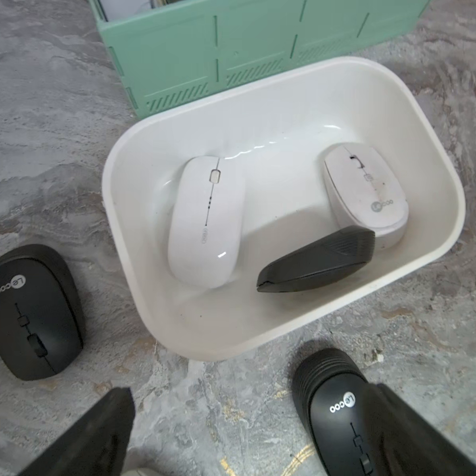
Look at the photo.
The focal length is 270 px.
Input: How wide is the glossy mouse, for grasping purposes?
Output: Approximately 5.6 cm.
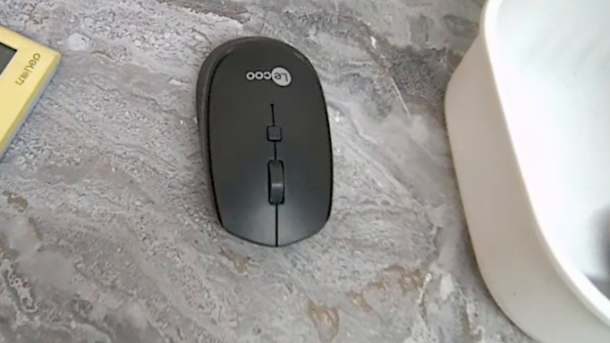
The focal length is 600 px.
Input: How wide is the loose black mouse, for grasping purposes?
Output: Approximately 5.7 cm.
